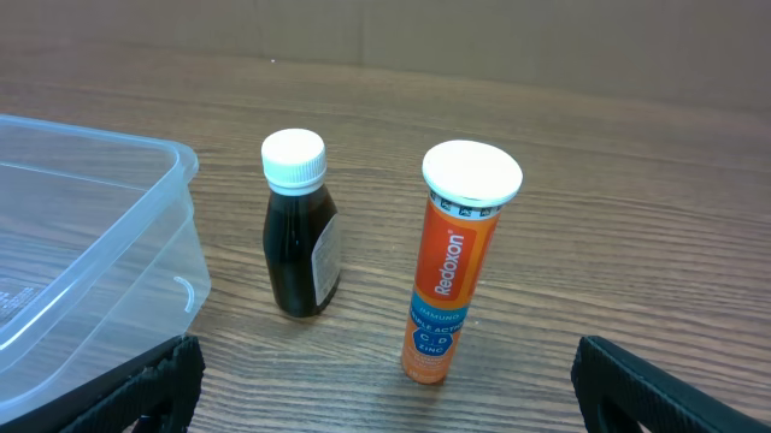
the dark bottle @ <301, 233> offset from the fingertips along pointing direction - 0.105 m
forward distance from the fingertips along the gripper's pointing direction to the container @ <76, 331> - 0.049 m
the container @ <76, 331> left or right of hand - Left
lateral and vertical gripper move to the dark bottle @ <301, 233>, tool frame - 0.042 m left and 0.021 m down
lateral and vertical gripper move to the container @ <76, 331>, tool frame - 0.123 m left and 0.036 m down
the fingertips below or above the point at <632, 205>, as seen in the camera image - Below
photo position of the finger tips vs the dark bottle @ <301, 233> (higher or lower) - Lower
